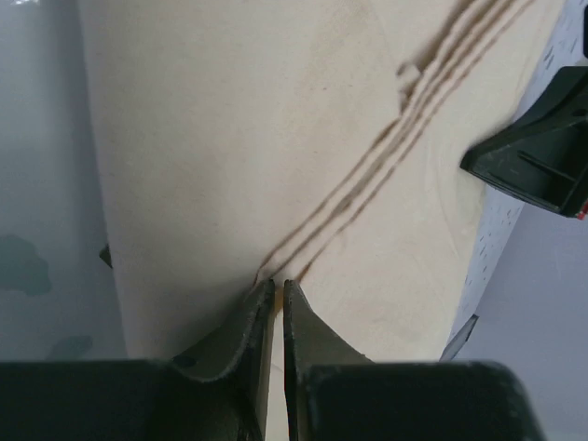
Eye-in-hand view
The nearer to the camera, of the spot at (375,96) and the spot at (194,273), is the spot at (194,273).
From the lens, the spot at (117,335) is about twelve centimetres away.
The real-world distance between the spot at (117,335) and the spot at (561,375) is approximately ninety centimetres.
The difference in camera distance, the spot at (561,375) minus the spot at (46,153), is sixty-four centimetres.
The depth of the spot at (404,43) is sixteen centimetres.
The z-distance from the camera to the spot at (154,233) is eleven centimetres.
In the real scene, the spot at (46,153) and the spot at (194,273) are separated by five centimetres, point to point.
